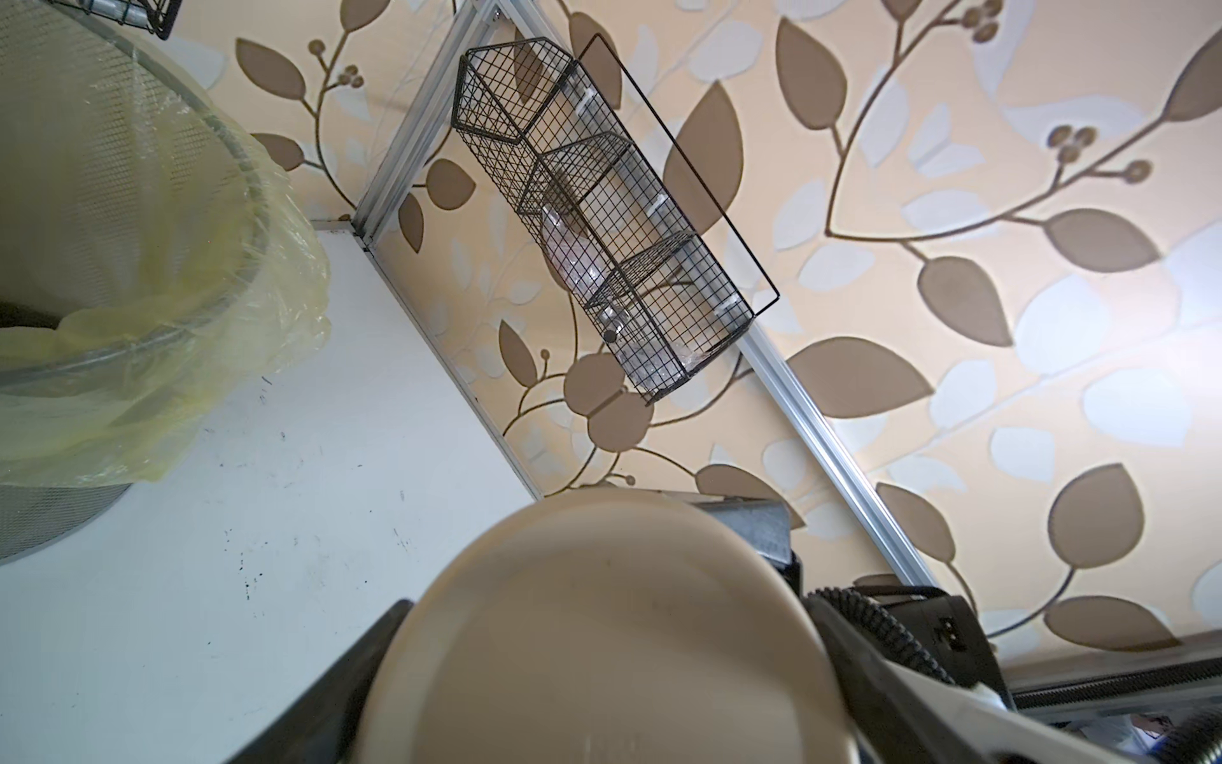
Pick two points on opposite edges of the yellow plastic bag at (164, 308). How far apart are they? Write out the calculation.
Physical span ~ 24.6 cm
Endpoints: (164, 58), (164, 473)
Apparent span = 473 - 58 = 415 px
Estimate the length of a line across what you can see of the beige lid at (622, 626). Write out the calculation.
Physical span ~ 7.3 cm
Endpoints: (402, 626), (812, 626)
Apparent span = 812 - 402 = 410 px
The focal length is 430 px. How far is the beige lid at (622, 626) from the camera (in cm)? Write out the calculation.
Depth = focal length * physical span / apparent span = 430 * 7.3 / 410 = 7.7 cm
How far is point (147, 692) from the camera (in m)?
0.324
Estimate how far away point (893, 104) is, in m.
0.412
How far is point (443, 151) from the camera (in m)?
0.653
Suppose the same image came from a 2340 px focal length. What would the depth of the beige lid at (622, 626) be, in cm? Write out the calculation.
Depth = focal length * physical span / apparent span = 2340 * 7.3 / 410 = 41.7 cm
